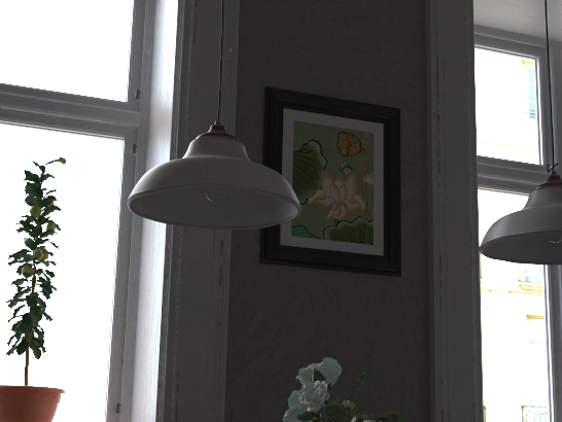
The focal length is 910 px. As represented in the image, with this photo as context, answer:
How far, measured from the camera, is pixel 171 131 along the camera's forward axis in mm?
2990

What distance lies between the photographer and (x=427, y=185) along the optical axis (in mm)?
3307

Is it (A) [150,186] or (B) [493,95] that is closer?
(A) [150,186]

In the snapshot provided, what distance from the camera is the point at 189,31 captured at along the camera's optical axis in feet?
10.1

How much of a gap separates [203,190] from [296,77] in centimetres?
119

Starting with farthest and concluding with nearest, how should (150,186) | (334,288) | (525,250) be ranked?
(334,288) > (525,250) > (150,186)

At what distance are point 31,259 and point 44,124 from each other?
556 millimetres

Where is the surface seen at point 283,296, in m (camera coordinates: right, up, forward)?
(0.01, -0.28, 3.01)

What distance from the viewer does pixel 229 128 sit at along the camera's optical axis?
9.97 ft

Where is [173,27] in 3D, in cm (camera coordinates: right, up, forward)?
(-37, 63, 313)

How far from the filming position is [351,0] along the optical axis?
337 cm

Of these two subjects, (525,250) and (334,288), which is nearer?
(525,250)

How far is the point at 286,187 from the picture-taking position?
191 cm

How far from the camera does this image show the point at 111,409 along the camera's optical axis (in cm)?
311

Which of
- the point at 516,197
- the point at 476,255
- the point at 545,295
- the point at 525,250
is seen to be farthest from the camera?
the point at 516,197

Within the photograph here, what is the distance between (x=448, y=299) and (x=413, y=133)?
61cm

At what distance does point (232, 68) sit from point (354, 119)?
48 cm

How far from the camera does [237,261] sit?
2.97 m

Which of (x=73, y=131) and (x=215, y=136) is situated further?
(x=73, y=131)

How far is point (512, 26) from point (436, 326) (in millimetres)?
1558

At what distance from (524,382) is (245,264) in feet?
18.3

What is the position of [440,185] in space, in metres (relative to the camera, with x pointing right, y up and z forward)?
(0.57, 0.09, 3.29)

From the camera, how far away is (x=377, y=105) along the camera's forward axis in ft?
10.8
